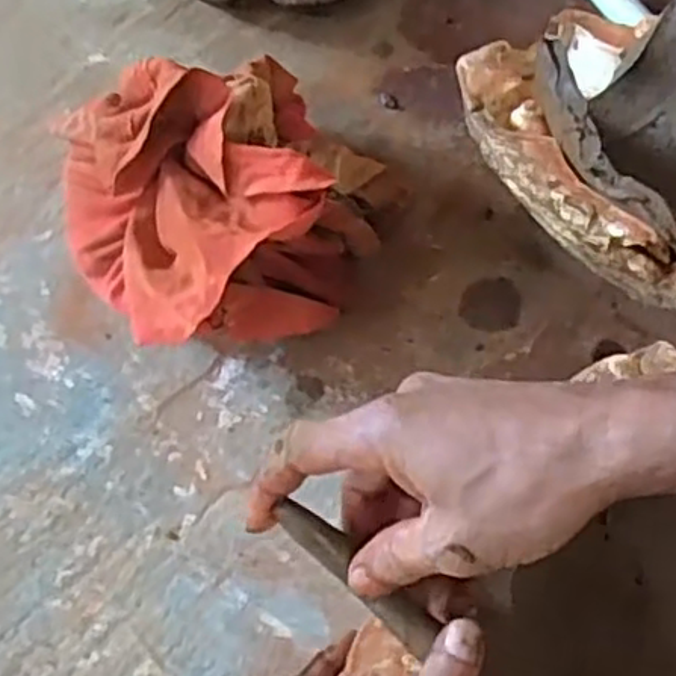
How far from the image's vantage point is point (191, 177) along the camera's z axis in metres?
0.466

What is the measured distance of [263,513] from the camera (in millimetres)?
393

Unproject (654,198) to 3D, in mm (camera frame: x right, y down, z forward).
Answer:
(158, -69, 433)

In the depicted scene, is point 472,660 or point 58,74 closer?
point 472,660

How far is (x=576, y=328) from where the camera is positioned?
539 mm

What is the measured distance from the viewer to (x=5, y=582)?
510mm

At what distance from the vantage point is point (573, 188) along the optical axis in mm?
473

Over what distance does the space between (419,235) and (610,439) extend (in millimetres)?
280

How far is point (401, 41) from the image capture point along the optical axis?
639mm

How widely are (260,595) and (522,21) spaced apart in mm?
436

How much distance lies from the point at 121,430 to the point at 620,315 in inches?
11.92

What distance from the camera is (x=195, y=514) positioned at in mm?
515

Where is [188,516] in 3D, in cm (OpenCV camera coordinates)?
(-8.0, 9.6, 51.5)

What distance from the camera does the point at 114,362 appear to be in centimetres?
55.4

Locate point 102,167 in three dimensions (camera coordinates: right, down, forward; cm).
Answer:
(-12.6, -9.3, 49.4)

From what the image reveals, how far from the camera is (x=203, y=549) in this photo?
50.6 cm

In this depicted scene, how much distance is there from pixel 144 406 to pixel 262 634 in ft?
0.480

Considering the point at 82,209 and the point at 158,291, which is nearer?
the point at 158,291

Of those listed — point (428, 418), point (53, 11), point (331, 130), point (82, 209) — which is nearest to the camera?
point (428, 418)

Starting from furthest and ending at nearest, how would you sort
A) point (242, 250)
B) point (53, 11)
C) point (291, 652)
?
1. point (53, 11)
2. point (291, 652)
3. point (242, 250)

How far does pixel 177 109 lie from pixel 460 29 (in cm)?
27.3

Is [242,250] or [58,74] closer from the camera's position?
[242,250]

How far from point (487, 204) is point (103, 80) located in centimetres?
29.5
